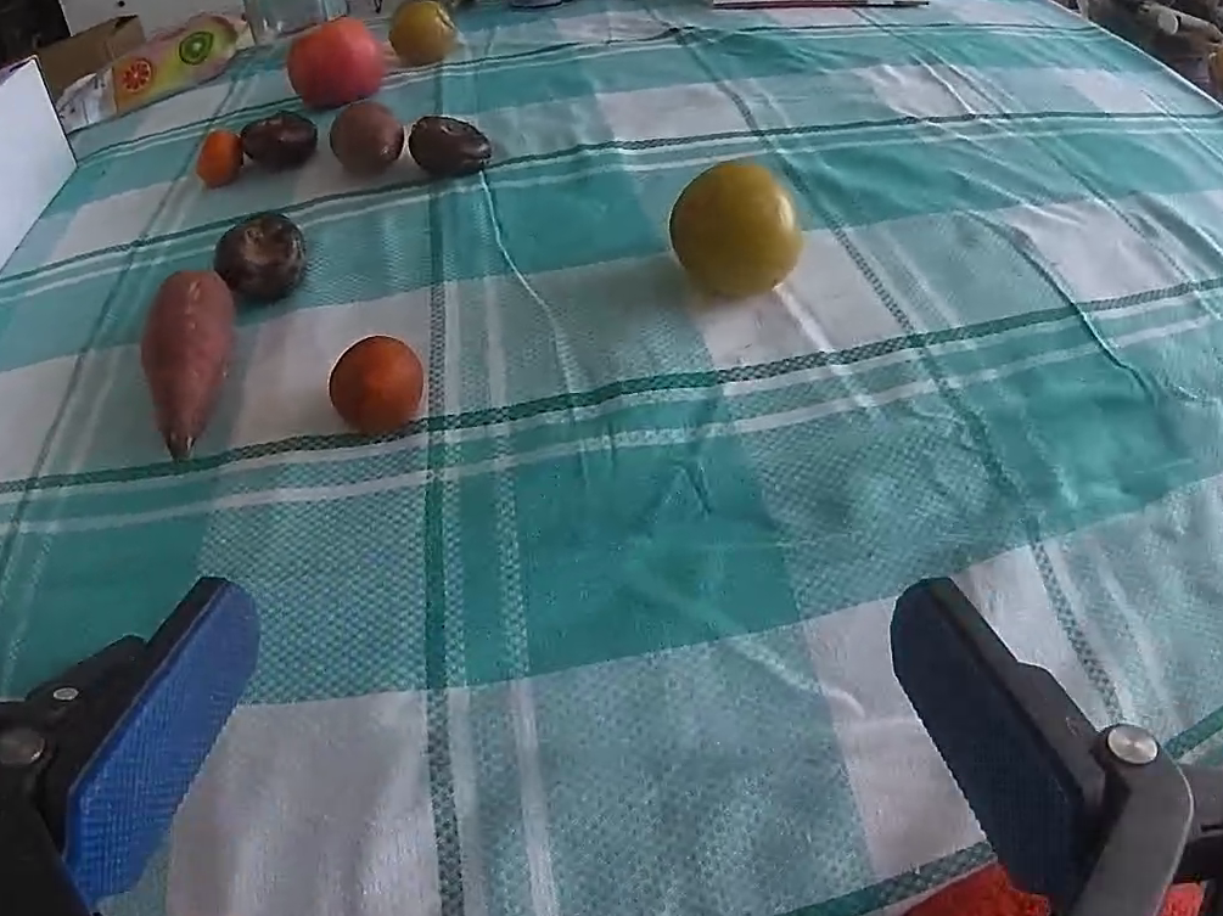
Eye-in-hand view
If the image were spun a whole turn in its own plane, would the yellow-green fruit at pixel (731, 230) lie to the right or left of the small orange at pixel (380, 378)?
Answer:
right
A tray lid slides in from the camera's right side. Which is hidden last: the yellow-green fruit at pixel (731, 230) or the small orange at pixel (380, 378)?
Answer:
the small orange
